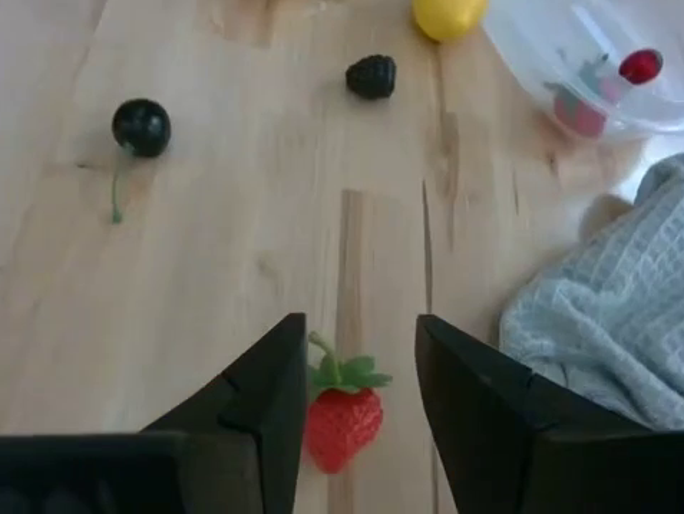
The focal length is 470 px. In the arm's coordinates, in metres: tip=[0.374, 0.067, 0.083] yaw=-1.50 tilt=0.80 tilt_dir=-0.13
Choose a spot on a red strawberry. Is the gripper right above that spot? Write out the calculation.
Red strawberry: pixel (344, 419)
Going straight down, the gripper lands at: (317, 380)
Gap right in the picture: about 0.009 m
Gap up in the picture: about -0.014 m
Picture right, in the arm's axes = (cos(yaw), sin(yaw)) = (cos(-1.50), sin(-1.50)) = (0.071, -0.997)
Picture up, in the arm's axes = (-sin(yaw), cos(yaw)) = (0.997, 0.071)
Move = gap right * picture right + gap up * picture up = 0.009 * (0.071, -0.997) + (-0.014) * (0.997, 0.071) = (-0.013, -0.010) m
New position = tip + move = (0.374, 0.067) + (-0.013, -0.010) = (0.361, 0.057) m
Distance to move = sqrt((-0.013)^2 + (-0.010)^2) = 0.016 m
Lined up (within 0.02 m)? 0.016 < 0.02, so yes
